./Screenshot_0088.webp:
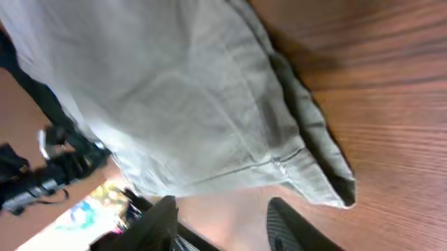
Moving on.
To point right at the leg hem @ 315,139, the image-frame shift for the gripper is up.
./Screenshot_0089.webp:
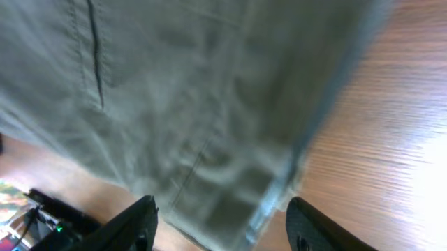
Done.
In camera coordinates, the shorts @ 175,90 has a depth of 13.7 cm.
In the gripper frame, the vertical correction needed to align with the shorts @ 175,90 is 3.3 cm up.
